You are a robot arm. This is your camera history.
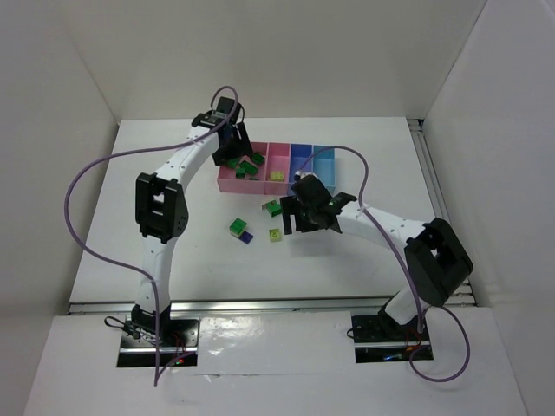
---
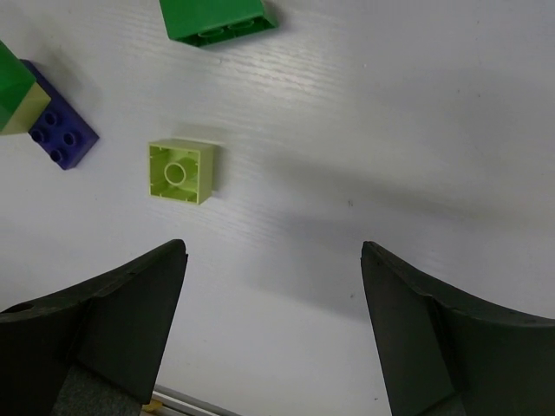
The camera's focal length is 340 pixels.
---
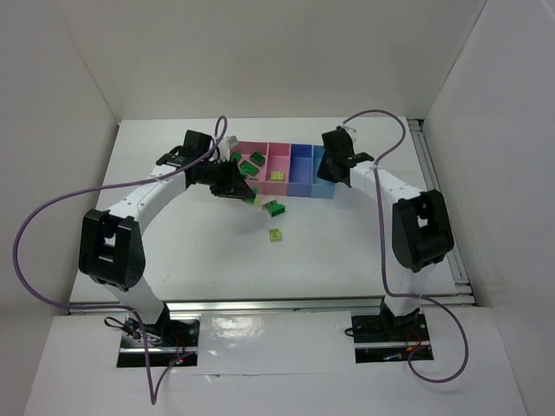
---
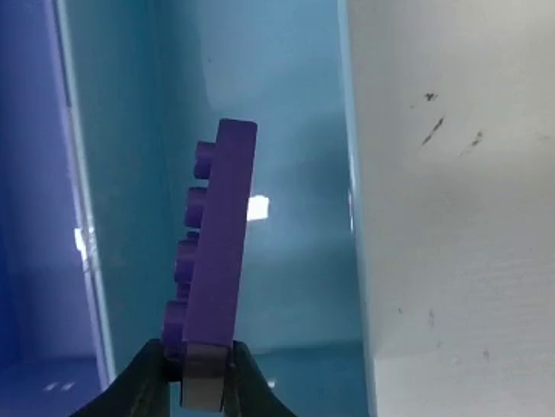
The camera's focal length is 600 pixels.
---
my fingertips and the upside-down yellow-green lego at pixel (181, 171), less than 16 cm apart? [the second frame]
Yep.
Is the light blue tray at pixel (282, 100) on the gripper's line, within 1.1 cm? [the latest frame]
Nope.
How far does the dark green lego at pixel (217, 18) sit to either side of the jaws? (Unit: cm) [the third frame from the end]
Left by 2.5 cm.
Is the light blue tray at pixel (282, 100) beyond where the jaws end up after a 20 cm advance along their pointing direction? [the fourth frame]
Nope.
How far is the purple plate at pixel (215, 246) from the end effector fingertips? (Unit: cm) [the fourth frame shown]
3.2 cm.
